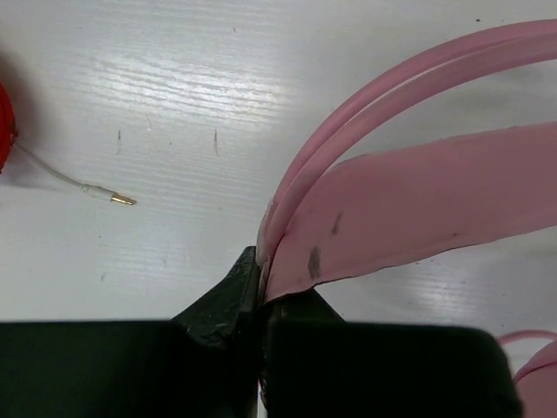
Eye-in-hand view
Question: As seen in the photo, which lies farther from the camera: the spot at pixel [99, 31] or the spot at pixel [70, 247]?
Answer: the spot at pixel [70, 247]

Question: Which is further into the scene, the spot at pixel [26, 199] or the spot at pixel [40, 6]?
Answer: the spot at pixel [26, 199]

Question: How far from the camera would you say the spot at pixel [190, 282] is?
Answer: 28.6 cm

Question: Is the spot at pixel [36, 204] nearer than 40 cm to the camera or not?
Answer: yes

